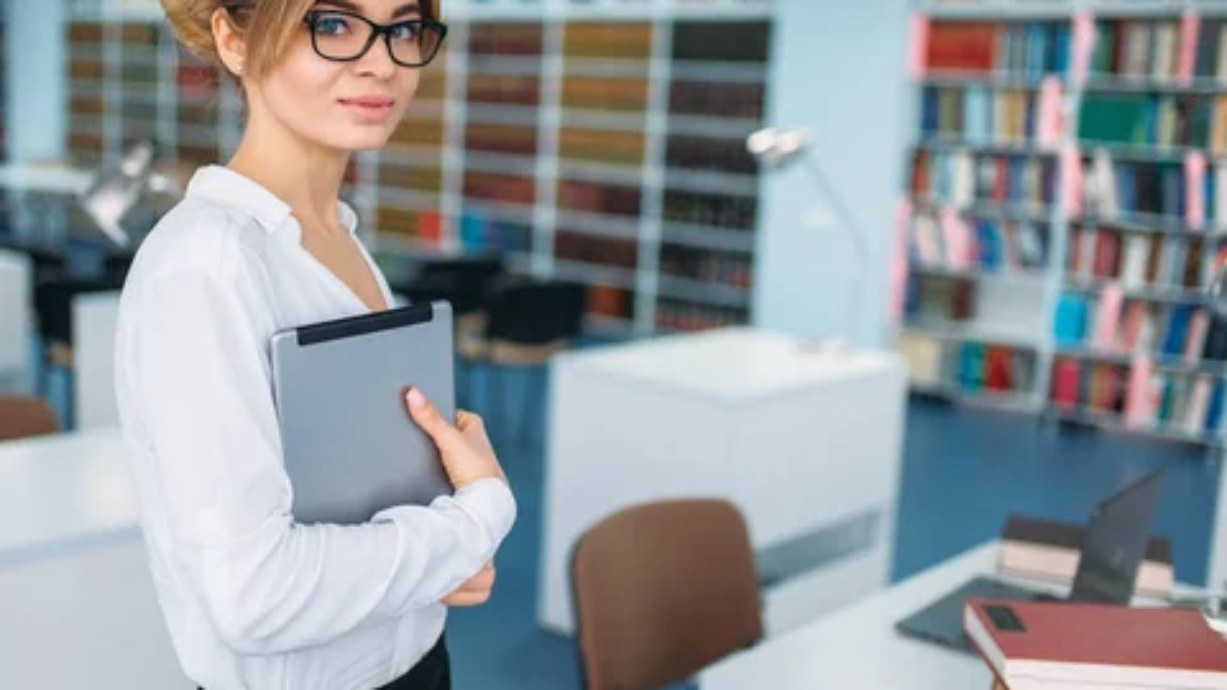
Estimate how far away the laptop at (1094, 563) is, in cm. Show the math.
Edge pixels: (897, 631), (1162, 472)
Actual span ≈ 44.1 cm
Apparent span = √((1162 - 897)² + (631 - 472)²) = 309 px
Focal length ≈ 1370 px
Distance from the camera = focal length × actual span / apparent span = 1370 × 44.1 / 309 = 195.5 cm
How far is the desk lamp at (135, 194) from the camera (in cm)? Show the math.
Edge pixels: (154, 143), (83, 214)
Actual span ≈ 25.9 cm
Apparent span = √((154 - 83)² + (214 - 143)²) = 100 px
Distance from the camera = focal length × actual span / apparent span = 1370 × 25.9 / 100 = 354.8 cm
